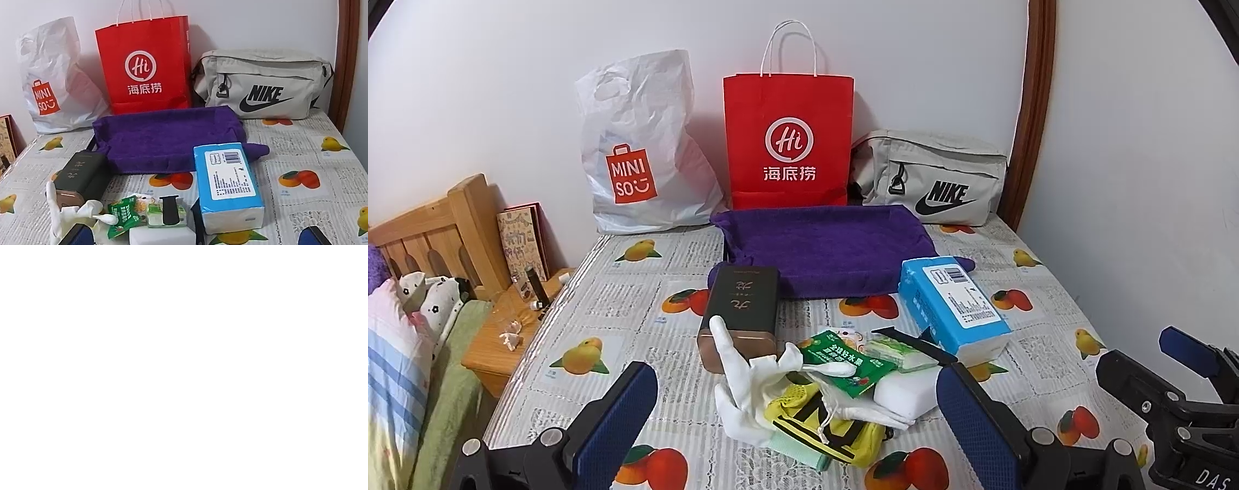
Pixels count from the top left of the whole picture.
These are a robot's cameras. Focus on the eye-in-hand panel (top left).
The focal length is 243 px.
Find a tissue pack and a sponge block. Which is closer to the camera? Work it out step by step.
Tissue pack: at (227, 185), depth ≈ 35.8 cm
Sponge block: at (162, 242), depth ≈ 29.2 cm
Depths: 29.2 < 35.8
Closer: sponge block
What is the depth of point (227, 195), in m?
0.34
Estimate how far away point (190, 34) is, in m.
0.65
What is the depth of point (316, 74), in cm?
58.0
